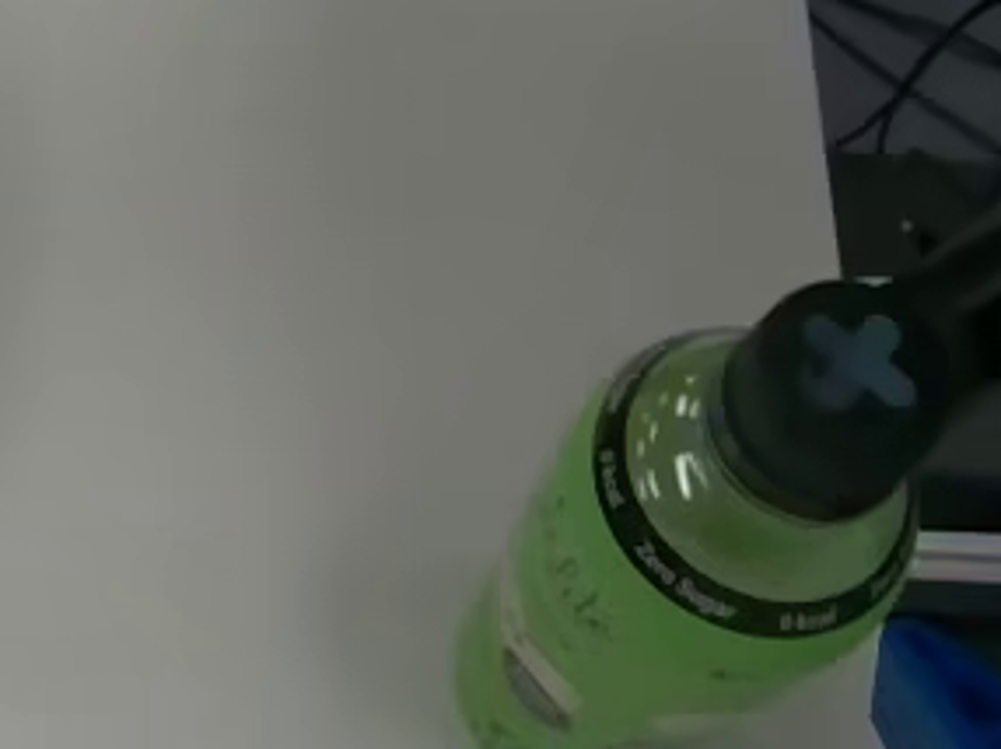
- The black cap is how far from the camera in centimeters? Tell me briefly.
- 19.2 centimeters.
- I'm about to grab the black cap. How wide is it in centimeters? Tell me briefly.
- Something like 3.6 centimeters.
